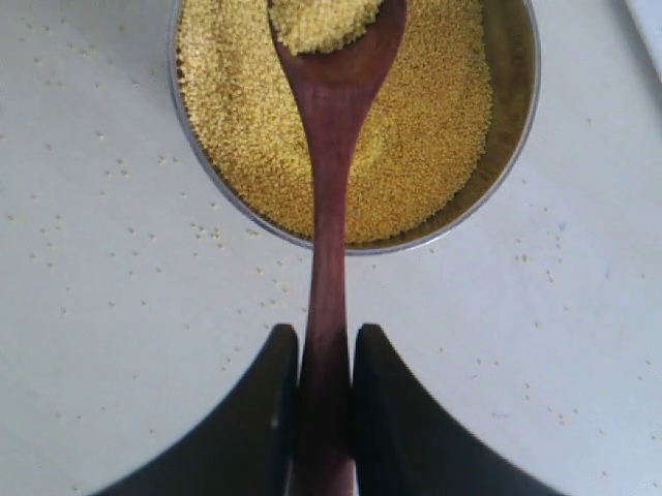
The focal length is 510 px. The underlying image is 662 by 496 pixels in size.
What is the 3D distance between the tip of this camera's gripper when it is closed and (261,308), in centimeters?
13.3

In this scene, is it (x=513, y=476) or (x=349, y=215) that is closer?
(x=513, y=476)

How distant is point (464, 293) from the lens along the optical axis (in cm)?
26.9

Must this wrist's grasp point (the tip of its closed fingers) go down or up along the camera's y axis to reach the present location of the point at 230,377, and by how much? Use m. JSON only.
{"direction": "down", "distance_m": 0.041}

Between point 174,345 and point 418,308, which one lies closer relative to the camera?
point 174,345

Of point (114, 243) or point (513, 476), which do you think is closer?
point (513, 476)

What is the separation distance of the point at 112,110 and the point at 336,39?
0.445 ft

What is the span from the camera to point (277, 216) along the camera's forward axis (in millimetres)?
198

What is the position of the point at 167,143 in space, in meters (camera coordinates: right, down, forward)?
(-0.075, -0.039, 0.236)

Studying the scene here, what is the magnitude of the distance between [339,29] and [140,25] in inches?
5.23

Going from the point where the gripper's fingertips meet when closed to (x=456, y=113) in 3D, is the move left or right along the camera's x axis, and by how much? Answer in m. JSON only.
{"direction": "right", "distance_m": 0.055}

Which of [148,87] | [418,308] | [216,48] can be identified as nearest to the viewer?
[216,48]

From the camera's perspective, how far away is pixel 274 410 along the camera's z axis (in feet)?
0.262

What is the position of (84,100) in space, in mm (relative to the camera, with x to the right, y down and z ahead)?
(-109, -56, 228)

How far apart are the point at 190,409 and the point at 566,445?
8.07 inches

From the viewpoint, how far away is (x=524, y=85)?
213 millimetres

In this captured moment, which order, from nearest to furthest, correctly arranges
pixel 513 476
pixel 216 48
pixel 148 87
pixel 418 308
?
pixel 513 476 < pixel 216 48 < pixel 148 87 < pixel 418 308

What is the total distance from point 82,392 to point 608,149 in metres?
0.294

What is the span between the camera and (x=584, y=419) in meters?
0.287

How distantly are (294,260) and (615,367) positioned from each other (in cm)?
19.3

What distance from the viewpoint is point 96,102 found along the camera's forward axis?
229 mm

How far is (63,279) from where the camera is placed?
0.759 ft

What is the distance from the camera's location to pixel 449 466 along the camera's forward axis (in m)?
0.066

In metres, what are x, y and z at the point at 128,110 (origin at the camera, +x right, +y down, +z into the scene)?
(-0.090, -0.053, 0.232)

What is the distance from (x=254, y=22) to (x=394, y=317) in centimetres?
15.5

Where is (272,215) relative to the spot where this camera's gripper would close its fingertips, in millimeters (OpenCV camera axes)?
(-21, -36, 78)

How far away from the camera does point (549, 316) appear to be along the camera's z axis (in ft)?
0.916
